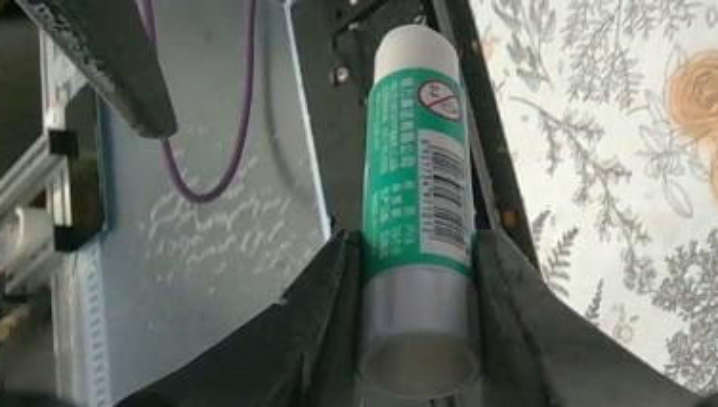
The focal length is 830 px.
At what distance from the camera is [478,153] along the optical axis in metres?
0.461

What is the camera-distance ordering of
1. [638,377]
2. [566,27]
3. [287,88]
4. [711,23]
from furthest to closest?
[287,88] → [566,27] → [711,23] → [638,377]

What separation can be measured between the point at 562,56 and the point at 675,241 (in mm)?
114

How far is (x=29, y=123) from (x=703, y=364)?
1.536 metres

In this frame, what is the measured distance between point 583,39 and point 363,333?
1.066ft

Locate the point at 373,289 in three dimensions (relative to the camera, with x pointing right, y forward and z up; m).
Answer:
(0.002, 0.127, -0.013)

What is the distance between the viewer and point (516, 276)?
0.116m

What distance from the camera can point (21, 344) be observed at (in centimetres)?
99.9

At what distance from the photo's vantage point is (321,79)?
0.569 metres

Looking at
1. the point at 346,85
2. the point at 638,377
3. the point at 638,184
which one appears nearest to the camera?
the point at 638,377

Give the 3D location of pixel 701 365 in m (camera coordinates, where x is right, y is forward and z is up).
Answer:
(0.150, 0.354, -0.071)

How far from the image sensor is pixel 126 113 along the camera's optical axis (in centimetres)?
15.8

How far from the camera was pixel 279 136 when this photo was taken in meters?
0.604

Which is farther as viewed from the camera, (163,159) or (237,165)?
(163,159)

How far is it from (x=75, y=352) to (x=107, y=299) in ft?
0.276

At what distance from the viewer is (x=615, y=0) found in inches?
15.61

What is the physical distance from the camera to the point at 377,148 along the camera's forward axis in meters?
0.150

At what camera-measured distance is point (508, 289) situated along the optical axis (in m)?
0.110

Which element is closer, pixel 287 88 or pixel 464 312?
pixel 464 312

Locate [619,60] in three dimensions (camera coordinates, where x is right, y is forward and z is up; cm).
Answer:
(12.8, 39.3, 7.0)

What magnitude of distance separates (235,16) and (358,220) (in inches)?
9.10

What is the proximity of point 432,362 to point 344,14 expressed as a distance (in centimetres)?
45.1

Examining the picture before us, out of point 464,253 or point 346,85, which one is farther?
point 346,85
